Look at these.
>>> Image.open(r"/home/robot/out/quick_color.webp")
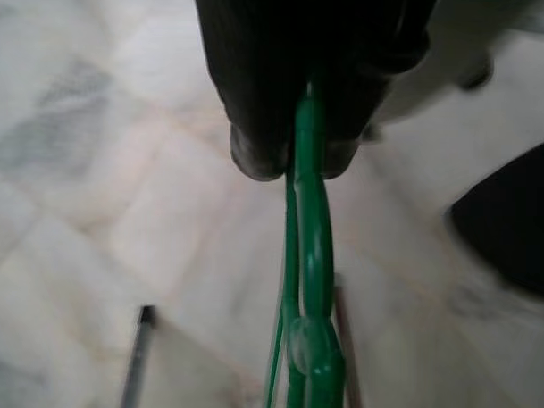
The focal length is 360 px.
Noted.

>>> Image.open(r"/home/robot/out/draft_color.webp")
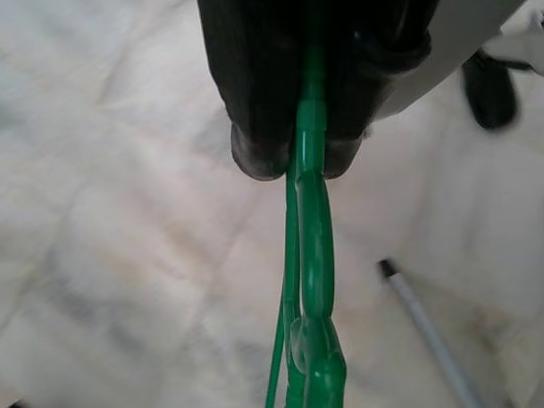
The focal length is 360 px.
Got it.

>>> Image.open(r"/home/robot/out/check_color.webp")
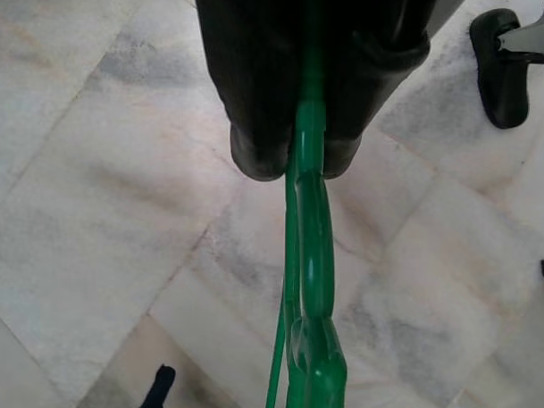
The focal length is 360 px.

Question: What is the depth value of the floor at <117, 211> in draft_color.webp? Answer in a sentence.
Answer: The estimated depth of the floor at <117, 211> in draft_color.webp from the camera is 0.594 m.

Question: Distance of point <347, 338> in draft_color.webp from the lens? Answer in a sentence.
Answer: From where the picture was taken, point <347, 338> in draft_color.webp is about 0.585 m away.

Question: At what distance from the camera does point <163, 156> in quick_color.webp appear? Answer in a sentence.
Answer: The depth at point <163, 156> in quick_color.webp is 0.596 m.

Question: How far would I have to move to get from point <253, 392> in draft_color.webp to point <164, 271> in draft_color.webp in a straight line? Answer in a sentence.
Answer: From point <253, 392> in draft_color.webp to point <164, 271> in draft_color.webp it is 0.249 m.

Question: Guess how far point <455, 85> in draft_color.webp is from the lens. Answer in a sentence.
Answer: Measured from the camera, point <455, 85> in draft_color.webp is 0.596 m away.

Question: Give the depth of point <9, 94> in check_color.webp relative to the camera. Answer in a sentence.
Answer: The image puts point <9, 94> in check_color.webp at a depth of 0.597 m.

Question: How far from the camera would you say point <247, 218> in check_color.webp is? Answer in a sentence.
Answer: The z-distance from the camera to point <247, 218> in check_color.webp is 0.616 m.

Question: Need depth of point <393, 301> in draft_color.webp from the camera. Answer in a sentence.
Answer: The range from the camera to point <393, 301> in draft_color.webp is 0.583 m.

